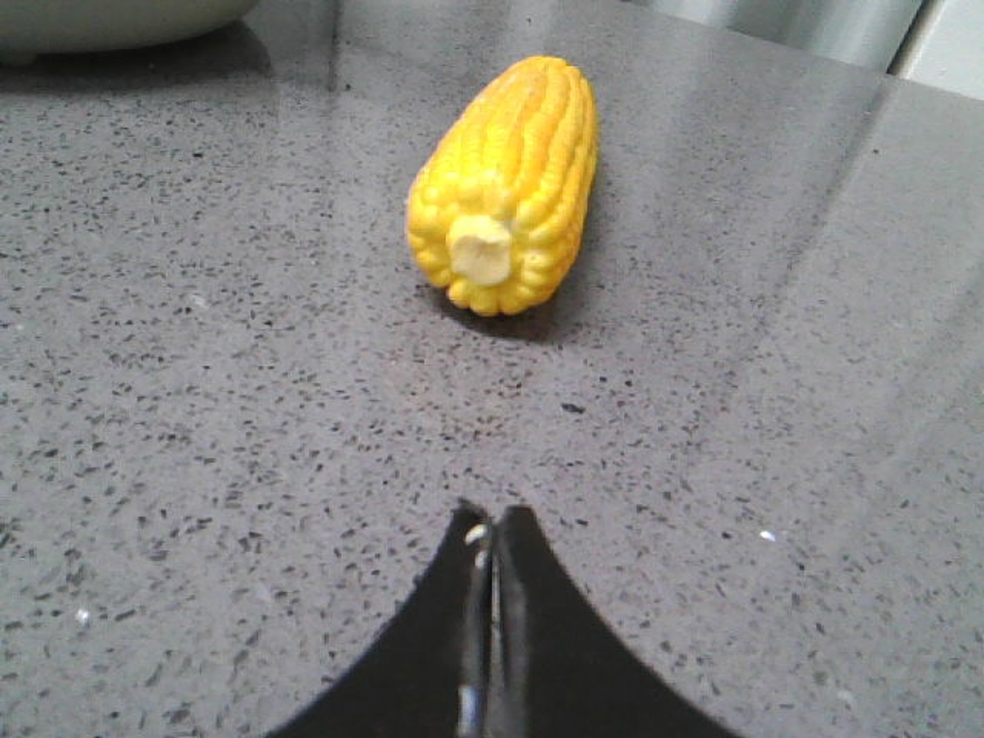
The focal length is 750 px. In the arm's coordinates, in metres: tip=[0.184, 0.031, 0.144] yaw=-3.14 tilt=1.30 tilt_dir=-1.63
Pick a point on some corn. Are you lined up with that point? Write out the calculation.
Corn: at (497, 203)
Where the gripper would land if it went straight down: (461, 679)
Error right in the picture ≈ -0.001 m
Error up in the picture ≈ 0.105 m
Picture right, in the arm's axes = (cos(yaw), sin(yaw)) = (cos(-3.14), sin(-3.14)) = (-1.000, -0.002)
Picture up, in the arm's axes = (-sin(yaw), cos(yaw)) = (0.002, -1.000)
Move = error right × picture right + error up × picture up = -0.001 × (-1.000, -0.002) + 0.105 × (0.002, -1.000) = (0.001, -0.105) m
Goal = tip + move = (0.184, 0.031) + (0.001, -0.105) = (0.185, -0.074) m
Length of the move = √(0.001² + (-0.105)²) = 0.105 m
Lined up (within 0.02 m)? 0.105 ≥ 0.02, so no
